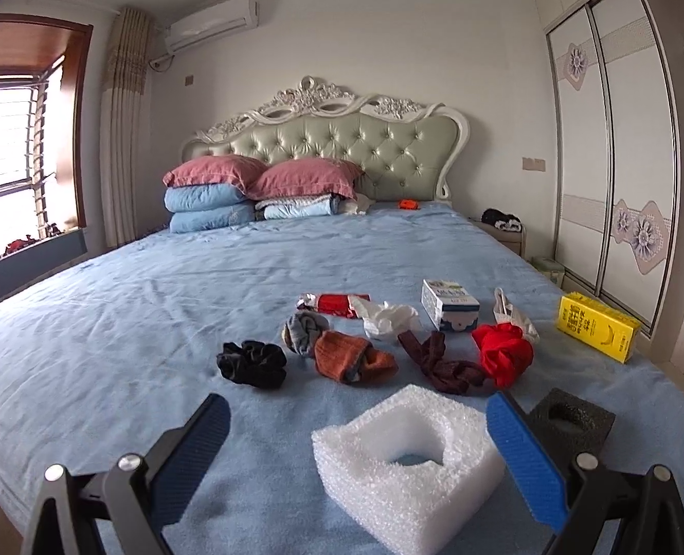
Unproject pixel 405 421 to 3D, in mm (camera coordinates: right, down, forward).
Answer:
(39, 89, 180)

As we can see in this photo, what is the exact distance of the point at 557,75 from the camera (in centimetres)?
156.1

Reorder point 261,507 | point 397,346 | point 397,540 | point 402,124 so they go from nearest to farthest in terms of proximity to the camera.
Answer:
point 397,540 < point 261,507 < point 397,346 < point 402,124

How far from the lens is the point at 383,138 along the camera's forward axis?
194.1cm

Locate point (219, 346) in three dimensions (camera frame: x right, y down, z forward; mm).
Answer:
(-157, 85, 376)

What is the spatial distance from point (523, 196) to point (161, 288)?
2.274 metres

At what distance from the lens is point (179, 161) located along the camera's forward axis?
2.245 meters

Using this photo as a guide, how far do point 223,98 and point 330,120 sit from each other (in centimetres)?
92.3

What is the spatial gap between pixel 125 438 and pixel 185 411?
6.8 centimetres

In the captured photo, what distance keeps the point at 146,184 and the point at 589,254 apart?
10.819 ft

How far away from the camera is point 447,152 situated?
74.73 inches

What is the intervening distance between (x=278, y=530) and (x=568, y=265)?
2.372m

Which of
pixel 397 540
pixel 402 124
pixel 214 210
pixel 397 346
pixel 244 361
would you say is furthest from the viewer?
pixel 402 124

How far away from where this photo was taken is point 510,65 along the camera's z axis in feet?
5.547

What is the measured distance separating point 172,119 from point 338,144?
1.495 meters

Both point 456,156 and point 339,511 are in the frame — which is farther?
point 456,156

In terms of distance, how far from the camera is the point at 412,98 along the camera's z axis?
75.43 inches

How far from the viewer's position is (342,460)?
0.137m

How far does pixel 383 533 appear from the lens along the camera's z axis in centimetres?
11.8

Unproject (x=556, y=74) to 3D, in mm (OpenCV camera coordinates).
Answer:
(1536, -1569, 1569)

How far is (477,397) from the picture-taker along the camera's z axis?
0.243 m

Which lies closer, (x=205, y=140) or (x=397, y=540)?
(x=397, y=540)

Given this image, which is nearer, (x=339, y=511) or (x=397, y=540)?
(x=397, y=540)
